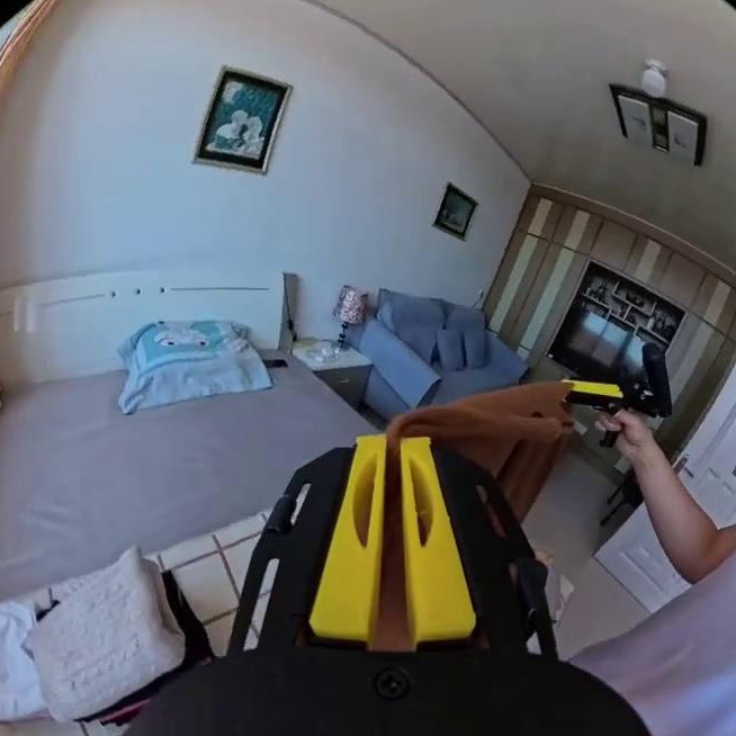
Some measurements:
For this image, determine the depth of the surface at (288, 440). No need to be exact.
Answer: 5 feet
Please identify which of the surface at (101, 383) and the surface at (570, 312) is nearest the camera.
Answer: the surface at (101, 383)
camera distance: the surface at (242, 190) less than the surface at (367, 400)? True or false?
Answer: true
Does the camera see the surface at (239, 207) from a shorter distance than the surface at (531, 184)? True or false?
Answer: true
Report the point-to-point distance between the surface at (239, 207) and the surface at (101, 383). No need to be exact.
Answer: 5 feet
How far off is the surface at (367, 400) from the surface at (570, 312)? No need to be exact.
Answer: 11 feet
